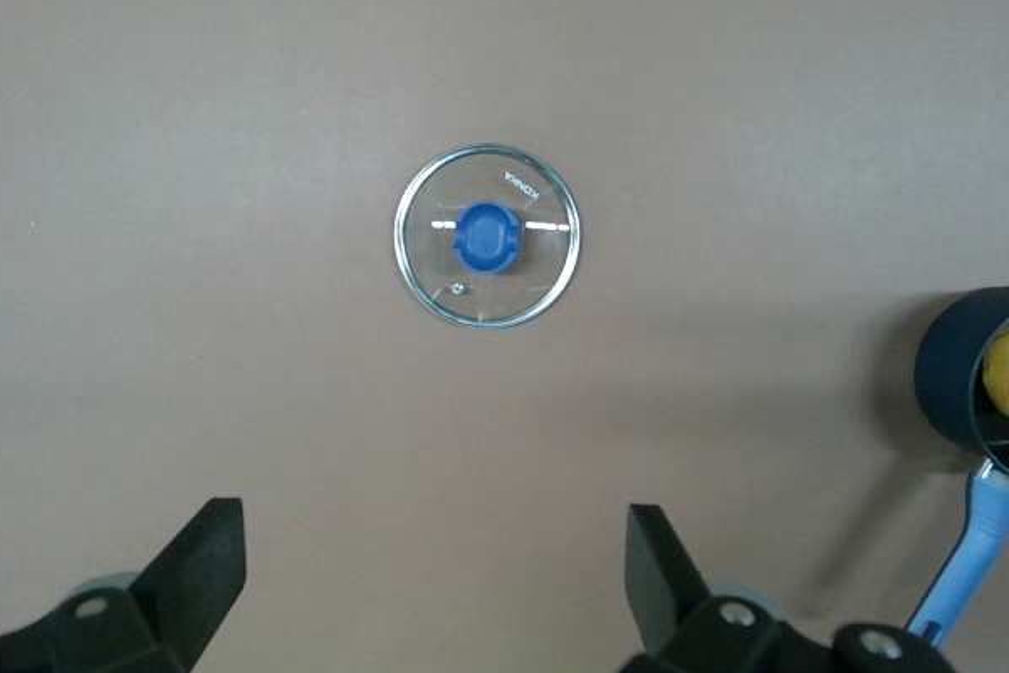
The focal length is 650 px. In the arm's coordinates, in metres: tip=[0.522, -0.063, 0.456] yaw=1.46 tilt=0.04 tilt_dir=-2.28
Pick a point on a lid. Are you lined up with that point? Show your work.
Lid: at (489, 222)
Spot straight below the gripper: (484, 330)
Error right in the picture ~ 0.008 m
Error up in the picture ~ 0.099 m
Picture right, in the arm's axes = (cos(yaw), sin(yaw)) = (cos(1.46), sin(1.46)) = (0.111, 0.994)
Picture up, in the arm's axes = (-sin(yaw), cos(yaw)) = (-0.994, 0.111)
Move = error right * picture right + error up * picture up = 0.008 * (0.111, 0.994) + 0.099 * (-0.994, 0.111) = (-0.098, 0.019) m
New position = tip + move = (0.522, -0.063) + (-0.098, 0.019) = (0.424, -0.044) m
Distance to move = sqrt((-0.098)**2 + 0.019**2) = 0.100 m
Lined up (within 0.02 m)? 0.100 >= 0.02, so no
